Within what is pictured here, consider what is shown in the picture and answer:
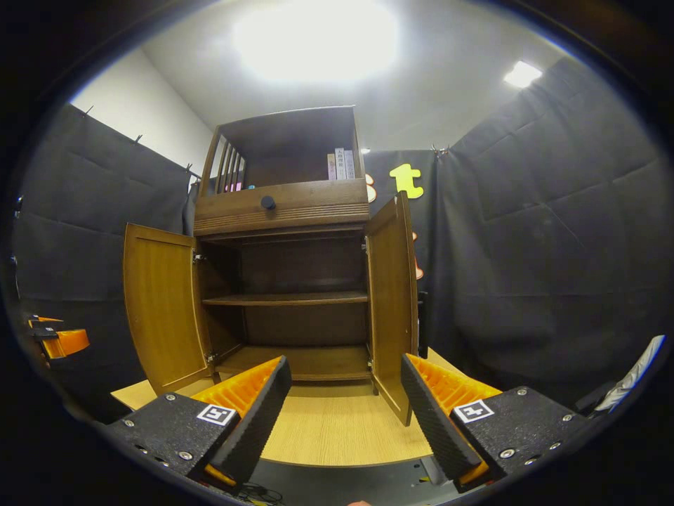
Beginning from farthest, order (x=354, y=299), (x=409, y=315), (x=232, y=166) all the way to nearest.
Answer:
(x=232, y=166), (x=354, y=299), (x=409, y=315)

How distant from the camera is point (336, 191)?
0.647m

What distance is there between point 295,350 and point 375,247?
0.659 m

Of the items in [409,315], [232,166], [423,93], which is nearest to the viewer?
[409,315]

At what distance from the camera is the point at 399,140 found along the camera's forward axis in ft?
4.763

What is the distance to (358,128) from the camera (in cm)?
71.1

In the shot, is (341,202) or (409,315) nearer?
(409,315)

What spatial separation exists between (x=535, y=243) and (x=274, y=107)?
94.11 inches

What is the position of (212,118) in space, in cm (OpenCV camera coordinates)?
(-133.8, -162.8, 171.1)

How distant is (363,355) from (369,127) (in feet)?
5.607

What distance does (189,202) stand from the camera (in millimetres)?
1308

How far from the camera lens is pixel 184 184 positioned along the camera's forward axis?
1306mm

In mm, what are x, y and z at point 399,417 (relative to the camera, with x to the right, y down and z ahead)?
(135, 411, 356)

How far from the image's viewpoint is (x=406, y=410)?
332mm

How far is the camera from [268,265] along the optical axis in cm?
94.1

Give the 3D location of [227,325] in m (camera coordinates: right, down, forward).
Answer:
(-0.430, 0.319, 0.768)

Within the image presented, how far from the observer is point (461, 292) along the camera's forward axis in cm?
99.4

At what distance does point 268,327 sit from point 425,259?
981 mm

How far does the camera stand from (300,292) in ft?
3.031

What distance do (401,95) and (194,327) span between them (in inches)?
84.87

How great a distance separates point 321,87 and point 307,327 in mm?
2159

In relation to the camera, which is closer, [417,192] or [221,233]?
[221,233]

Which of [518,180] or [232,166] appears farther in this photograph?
[232,166]
